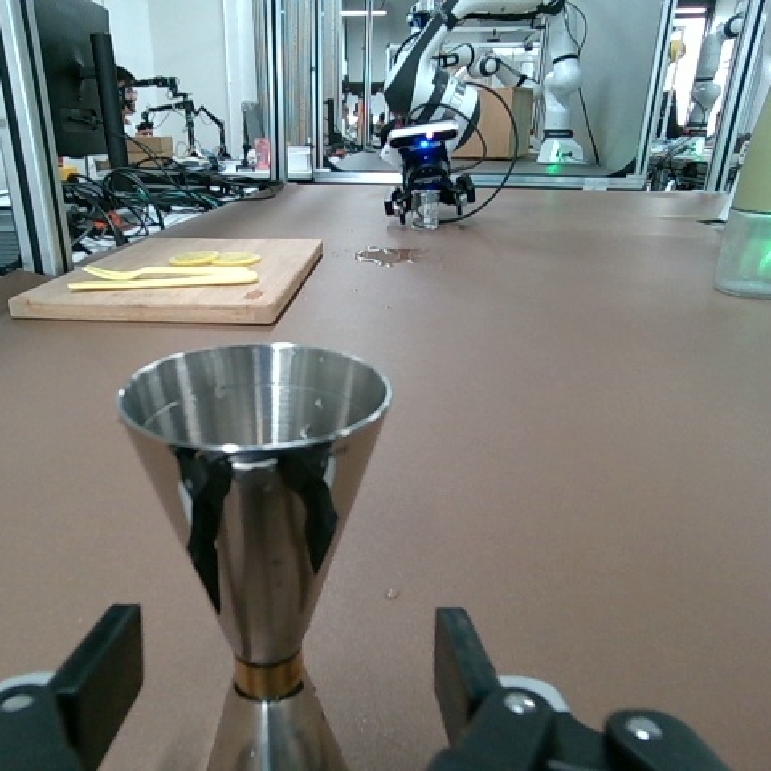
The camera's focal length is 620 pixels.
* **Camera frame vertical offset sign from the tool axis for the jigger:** Up
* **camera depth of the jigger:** 4 in
